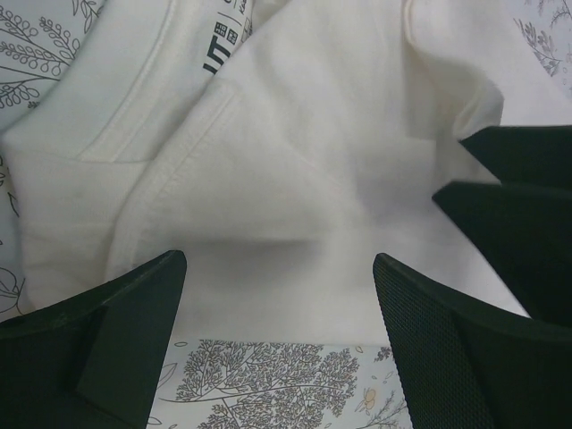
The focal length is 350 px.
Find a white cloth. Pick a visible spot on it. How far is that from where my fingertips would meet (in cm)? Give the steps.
Where the fingertips would meet: at (275, 260), depth ≈ 14.9 cm
White cloth: at (302, 169), depth ≈ 17.7 cm
Ahead = object depth - fingertip depth = 17.7 - 14.9 = 2.8 cm
Right of the fingertips ≈ 1.3 cm
Down from the fingertips ≈ -4.2 cm
Distance = sqrt(ahead^2 + right^2 + down^2) = sqrt(2.8^2 + 1.3^2 + (-4.2)^2) = 5.2 cm
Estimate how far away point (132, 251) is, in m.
0.14
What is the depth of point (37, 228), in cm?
12.2
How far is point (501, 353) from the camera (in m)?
0.06
